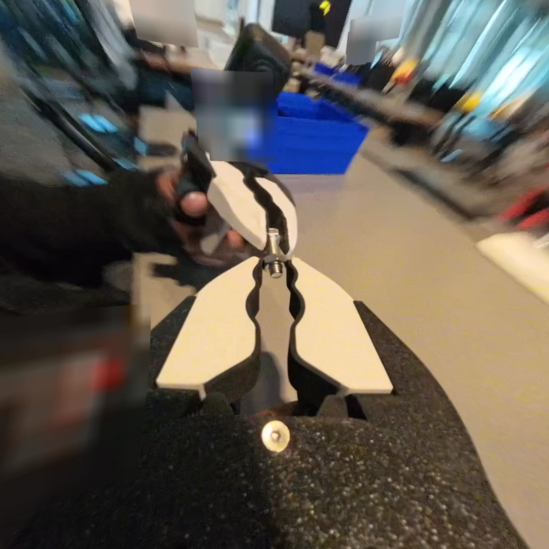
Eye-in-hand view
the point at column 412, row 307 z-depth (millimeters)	275
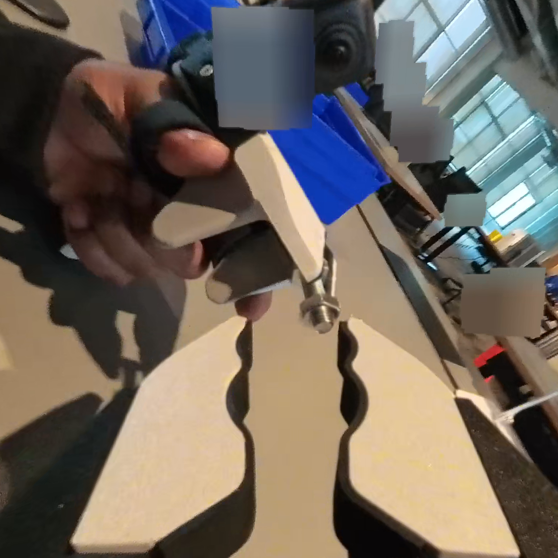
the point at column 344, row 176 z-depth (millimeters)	537
